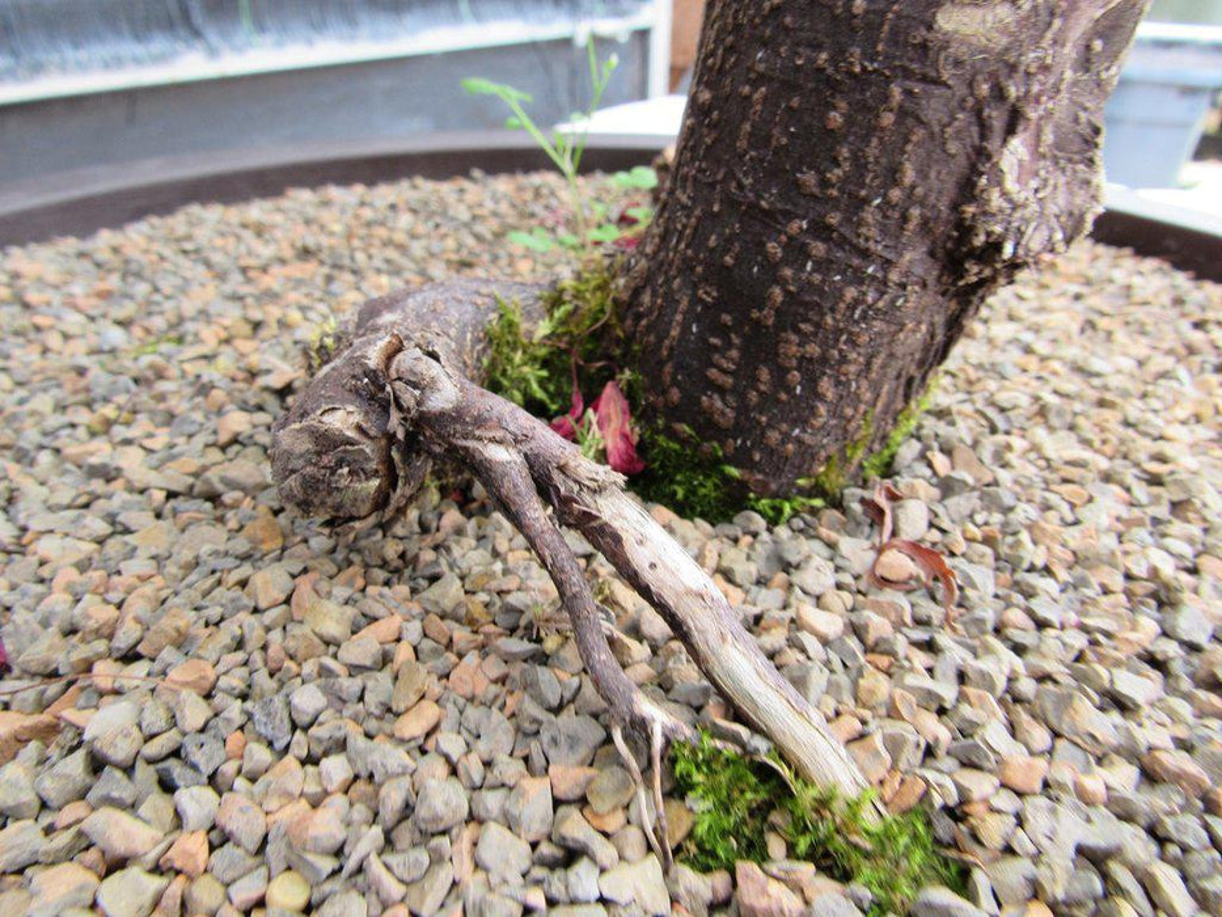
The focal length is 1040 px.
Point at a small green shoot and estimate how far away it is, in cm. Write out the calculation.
Pixel: (570, 165)
Edges: (512, 87), (604, 241)
Apparent span = sqrt((604 - 512)^2 + (241 - 87)^2) = 179 px
Physical span ≈ 3.5 cm
Distance = focal length * physical span / apparent span = 1040 * 3.5 / 179 = 20.3 cm
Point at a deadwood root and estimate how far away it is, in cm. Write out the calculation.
Pixel: (538, 493)
Edges: (345, 351), (858, 791)
Apparent span = sqrt((858 - 345)^2 + (791 - 351)^2) = 676 px
Physical span ≈ 7.5 cm
Distance = focal length * physical span / apparent span = 1040 * 7.5 / 676 = 11.5 cm
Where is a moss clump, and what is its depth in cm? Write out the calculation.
Pixel: (666, 455)
Edges: (493, 325), (834, 498)
Apparent span = sqrt((834 - 493)^2 + (498 - 325)^2) = 382 px
Physical span ≈ 5.4 cm
Distance = focal length * physical span / apparent span = 1040 * 5.4 / 382 = 14.7 cm
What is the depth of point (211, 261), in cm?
20.1
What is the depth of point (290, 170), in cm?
23.0
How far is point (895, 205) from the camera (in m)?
0.12
